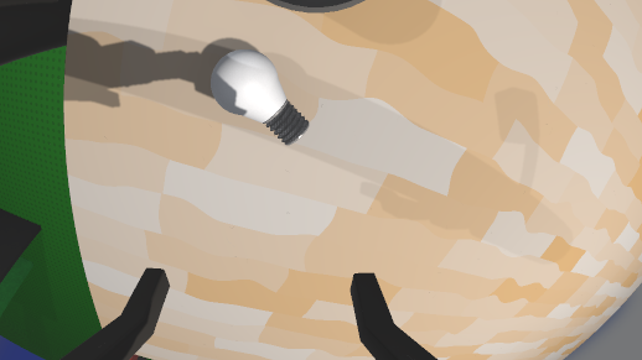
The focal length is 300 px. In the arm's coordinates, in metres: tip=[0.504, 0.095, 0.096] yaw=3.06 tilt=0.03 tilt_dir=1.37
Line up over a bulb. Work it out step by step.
Bulb: at (257, 93)
Where the gripper would land: (272, 134)
Gap right in the image ≈ -0.009 m
Gap up in the image ≈ 0.046 m
Image right, in the arm's axes = (cos(yaw), sin(yaw)) = (cos(3.06), sin(3.06)) = (-0.997, 0.082)
Image up, in the arm's axes = (-sin(yaw), cos(yaw)) = (-0.082, -0.997)
Move = gap right · image right + gap up · image up = -0.009 · (-0.997, 0.082) + 0.046 · (-0.082, -0.997) = (0.005, -0.047) m
New position = tip + move = (0.504, 0.095) + (0.005, -0.047) = (0.509, 0.048) m
Length of the move = √(0.005² + (-0.047)²) = 0.047 m
Lined up to begin with (within 0.02 m)? 0.047 ≥ 0.02, so no
